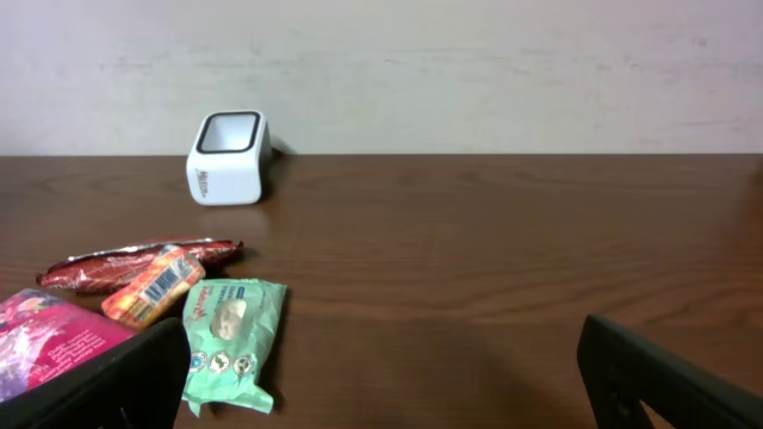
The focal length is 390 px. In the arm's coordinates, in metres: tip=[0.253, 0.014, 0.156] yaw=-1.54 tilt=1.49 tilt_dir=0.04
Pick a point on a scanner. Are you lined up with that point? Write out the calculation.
Scanner: at (227, 157)
Spot straight below the gripper: below the picture
Error right in the picture ≈ -0.186 m
Error up in the picture ≈ 0.361 m
Picture right, in the arm's axes = (cos(yaw), sin(yaw)) = (cos(-1.54), sin(-1.54)) = (0.031, -1.000)
Picture up, in the arm's axes = (-sin(yaw), cos(yaw)) = (1.000, 0.031)
Move = error right × picture right + error up × picture up = -0.186 × (0.031, -1.000) + 0.361 × (1.000, 0.031) = (0.355, 0.197) m
New position = tip + move = (0.253, 0.014) + (0.355, 0.197) = (0.608, 0.211) m
Distance to move = √(0.355² + 0.197²) = 0.406 m
Lined up (within 0.02 m)? 0.406 ≥ 0.02, so no
